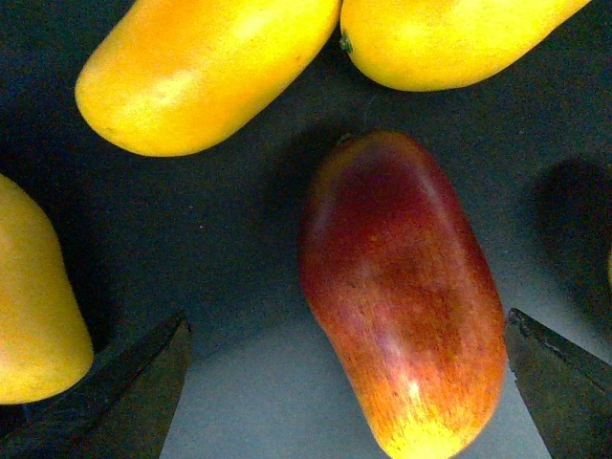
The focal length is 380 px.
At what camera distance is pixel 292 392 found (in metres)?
0.173

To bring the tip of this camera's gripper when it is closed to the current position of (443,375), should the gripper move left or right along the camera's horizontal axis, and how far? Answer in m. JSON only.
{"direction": "right", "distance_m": 0.033}

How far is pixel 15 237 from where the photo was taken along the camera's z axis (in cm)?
15.8

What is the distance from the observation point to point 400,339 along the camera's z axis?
4.57 inches

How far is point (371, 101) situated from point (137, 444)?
15.6cm

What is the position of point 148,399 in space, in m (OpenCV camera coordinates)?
(-0.034, 0.035, 0.080)

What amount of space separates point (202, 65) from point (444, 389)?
13.4 centimetres

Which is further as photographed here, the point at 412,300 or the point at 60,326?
the point at 60,326

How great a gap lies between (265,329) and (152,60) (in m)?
0.120

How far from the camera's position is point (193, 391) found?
7.11 inches

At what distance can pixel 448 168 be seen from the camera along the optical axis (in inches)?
6.62

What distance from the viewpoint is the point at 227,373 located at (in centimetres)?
17.9

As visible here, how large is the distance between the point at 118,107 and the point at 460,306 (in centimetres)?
13.9

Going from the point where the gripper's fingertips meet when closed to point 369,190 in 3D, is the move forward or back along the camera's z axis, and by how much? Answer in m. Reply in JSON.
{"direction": "forward", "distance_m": 0.028}

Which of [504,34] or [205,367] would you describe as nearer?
[504,34]

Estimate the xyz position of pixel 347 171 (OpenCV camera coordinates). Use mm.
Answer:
(14, -22, 134)

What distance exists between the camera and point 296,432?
171 mm

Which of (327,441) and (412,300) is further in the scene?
(327,441)

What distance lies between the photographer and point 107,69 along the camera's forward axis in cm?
14.0

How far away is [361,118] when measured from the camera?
0.174 meters

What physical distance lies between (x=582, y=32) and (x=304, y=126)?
0.418ft

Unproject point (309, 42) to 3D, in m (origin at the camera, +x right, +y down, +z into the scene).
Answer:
(0.001, -0.073, 0.144)

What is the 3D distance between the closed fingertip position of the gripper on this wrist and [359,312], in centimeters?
2.3

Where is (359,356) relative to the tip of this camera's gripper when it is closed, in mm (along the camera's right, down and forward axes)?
(9, 17, 23)

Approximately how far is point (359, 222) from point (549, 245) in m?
0.093
